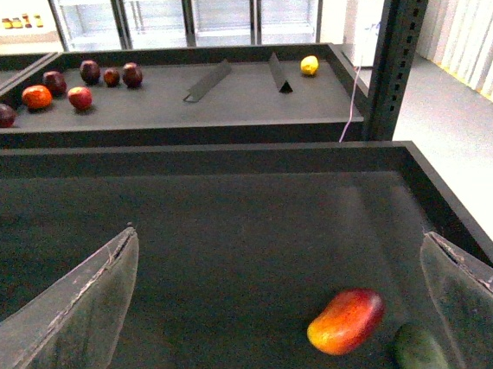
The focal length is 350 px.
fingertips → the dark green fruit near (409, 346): 43.2 centimetres.
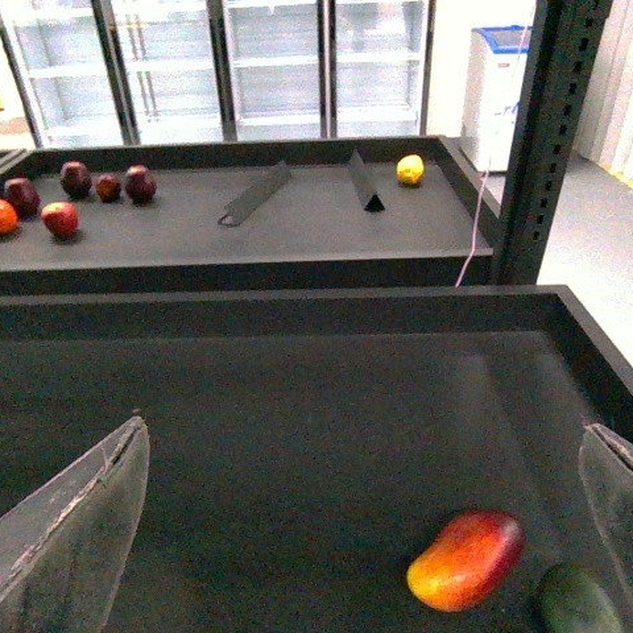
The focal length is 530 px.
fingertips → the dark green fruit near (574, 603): 43.0 centimetres.
